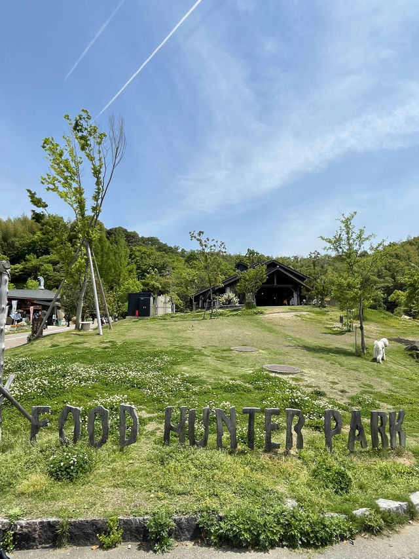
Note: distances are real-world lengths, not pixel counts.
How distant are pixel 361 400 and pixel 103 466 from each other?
8.19 meters

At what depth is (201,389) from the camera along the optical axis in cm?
1039

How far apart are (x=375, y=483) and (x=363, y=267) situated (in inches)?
713

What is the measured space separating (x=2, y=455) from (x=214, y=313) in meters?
32.5

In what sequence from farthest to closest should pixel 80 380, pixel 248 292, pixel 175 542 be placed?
pixel 248 292, pixel 80 380, pixel 175 542

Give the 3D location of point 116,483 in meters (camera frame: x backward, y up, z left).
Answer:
(-5.38, -3.31, 1.51)

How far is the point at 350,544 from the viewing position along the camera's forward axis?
4.55 metres

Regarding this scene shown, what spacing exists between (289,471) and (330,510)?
105 cm

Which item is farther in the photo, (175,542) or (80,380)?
(80,380)

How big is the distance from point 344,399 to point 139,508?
8025 millimetres

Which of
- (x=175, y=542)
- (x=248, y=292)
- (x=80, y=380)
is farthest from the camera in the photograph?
(x=248, y=292)

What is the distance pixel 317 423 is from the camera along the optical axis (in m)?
8.51

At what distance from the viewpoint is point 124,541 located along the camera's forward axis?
14.8 ft

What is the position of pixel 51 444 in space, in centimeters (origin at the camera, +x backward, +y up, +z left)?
(-666, -331, 317)

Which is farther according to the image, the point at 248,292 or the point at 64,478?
the point at 248,292

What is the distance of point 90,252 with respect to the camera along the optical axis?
23.7 meters

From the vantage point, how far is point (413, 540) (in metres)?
4.63

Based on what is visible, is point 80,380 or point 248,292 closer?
point 80,380

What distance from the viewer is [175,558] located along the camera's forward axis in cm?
425

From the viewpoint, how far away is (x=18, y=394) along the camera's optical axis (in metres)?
9.55

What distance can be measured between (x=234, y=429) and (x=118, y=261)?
56010 mm

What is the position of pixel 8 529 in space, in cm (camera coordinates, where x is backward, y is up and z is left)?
(-445, -335, 270)

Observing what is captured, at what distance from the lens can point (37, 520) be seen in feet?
14.8
